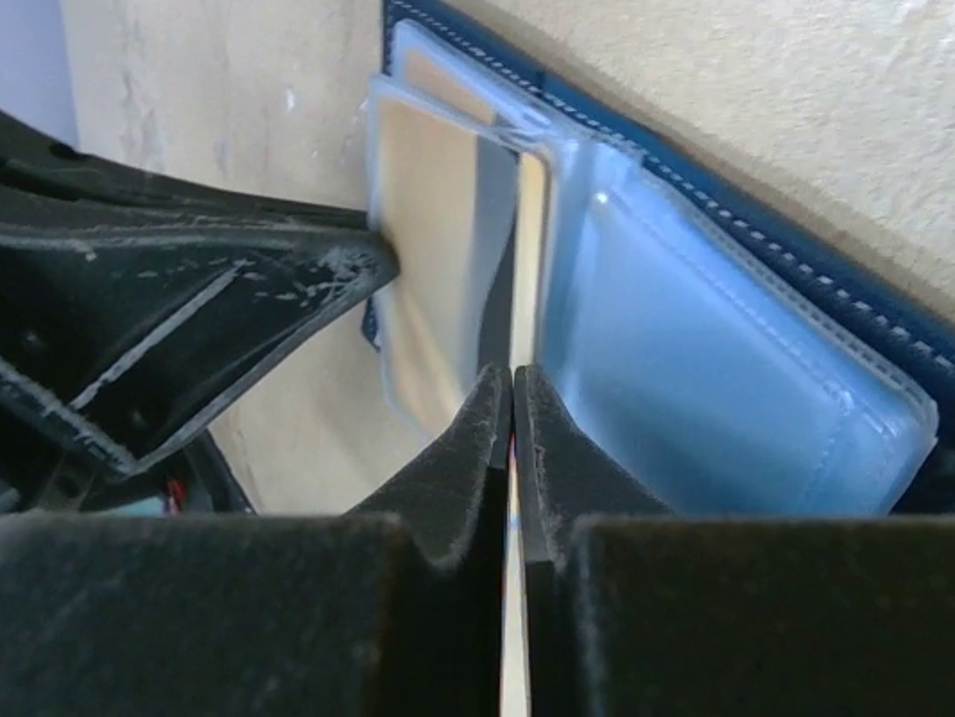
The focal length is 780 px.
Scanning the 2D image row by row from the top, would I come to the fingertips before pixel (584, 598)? yes
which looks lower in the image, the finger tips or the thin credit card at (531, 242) the finger tips
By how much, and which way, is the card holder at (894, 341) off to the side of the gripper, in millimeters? 50 mm right
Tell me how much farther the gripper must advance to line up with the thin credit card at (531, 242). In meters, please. around 0.018 m
